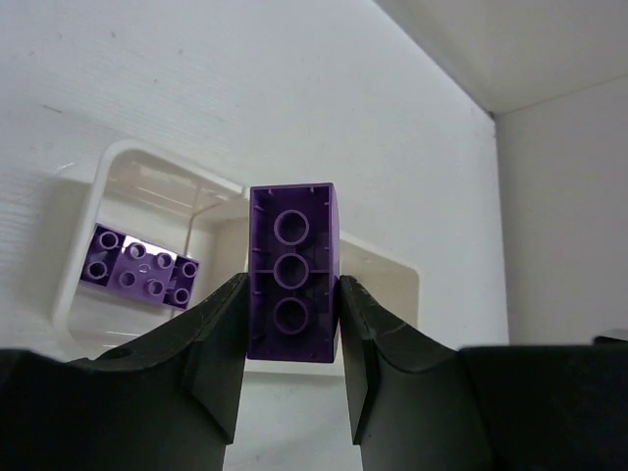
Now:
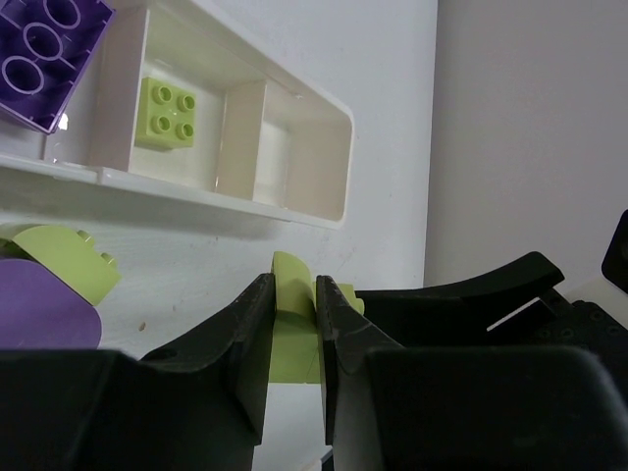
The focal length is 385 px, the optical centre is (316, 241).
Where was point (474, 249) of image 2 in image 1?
hidden
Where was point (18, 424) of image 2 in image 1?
on the gripper
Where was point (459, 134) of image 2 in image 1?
[533, 256]
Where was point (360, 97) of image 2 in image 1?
[426, 238]
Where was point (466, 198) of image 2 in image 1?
[549, 322]
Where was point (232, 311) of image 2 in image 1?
on the gripper
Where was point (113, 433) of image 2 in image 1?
on the gripper
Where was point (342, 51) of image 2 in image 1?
[407, 202]
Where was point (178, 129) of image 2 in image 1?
hidden
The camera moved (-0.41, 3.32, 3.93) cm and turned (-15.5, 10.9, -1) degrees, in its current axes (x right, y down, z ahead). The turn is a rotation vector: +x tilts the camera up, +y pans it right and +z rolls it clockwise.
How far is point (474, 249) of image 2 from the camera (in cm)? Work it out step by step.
Same point in image 1: hidden, so can't triangulate
Estimated depth ≈ 70.0 cm
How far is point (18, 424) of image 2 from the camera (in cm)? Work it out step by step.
Same point in image 1: it moves with the camera, so can't triangulate
Estimated depth ≈ 3.0 cm
